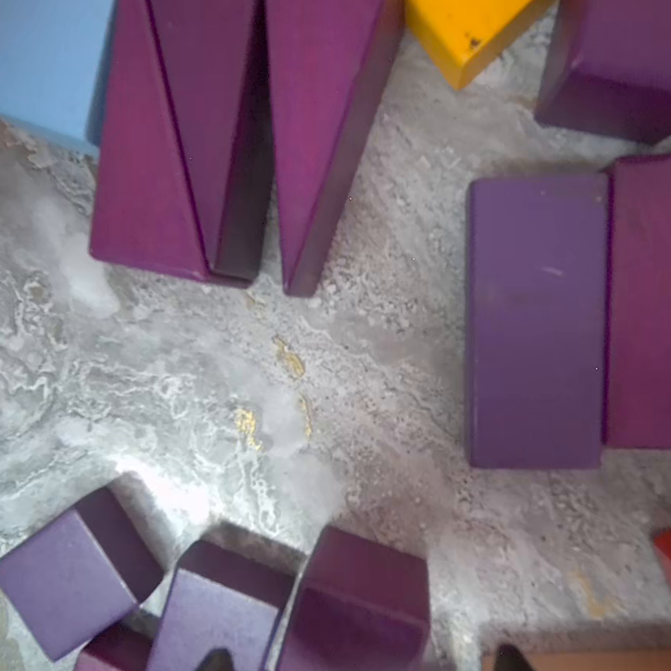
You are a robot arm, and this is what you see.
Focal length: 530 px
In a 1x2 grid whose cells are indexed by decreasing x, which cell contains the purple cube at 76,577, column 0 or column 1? Column 1
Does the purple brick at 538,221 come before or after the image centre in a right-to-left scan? Before
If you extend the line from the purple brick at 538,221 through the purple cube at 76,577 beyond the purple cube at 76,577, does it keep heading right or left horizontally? Left
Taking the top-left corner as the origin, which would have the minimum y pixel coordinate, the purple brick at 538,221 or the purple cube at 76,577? The purple brick
